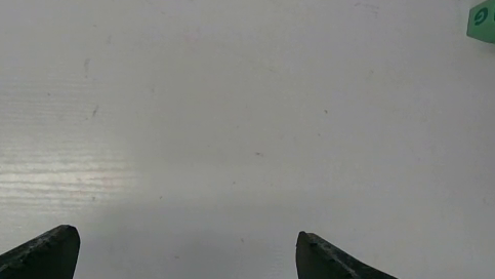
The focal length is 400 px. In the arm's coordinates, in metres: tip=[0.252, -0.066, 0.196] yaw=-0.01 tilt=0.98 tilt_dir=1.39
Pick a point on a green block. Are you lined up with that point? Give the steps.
Green block: at (484, 28)
Going straight down, the gripper lands at: (139, 230)
Error right in the picture ≈ 0.331 m
Error up in the picture ≈ 0.199 m
Picture right, in the arm's axes = (cos(yaw), sin(yaw)) = (cos(-0.01), sin(-0.01)) = (1.000, -0.010)
Picture up, in the arm's axes = (-sin(yaw), cos(yaw)) = (0.010, 1.000)
Move = error right · picture right + error up · picture up = 0.331 · (1.000, -0.010) + 0.199 · (0.010, 1.000) = (0.333, 0.196) m
Goal = tip + move = (0.252, -0.066) + (0.333, 0.196) = (0.585, 0.130) m
Length of the move = √(0.333² + 0.196²) = 0.386 m
Lined up (within 0.02 m)? 0.386 ≥ 0.02, so no
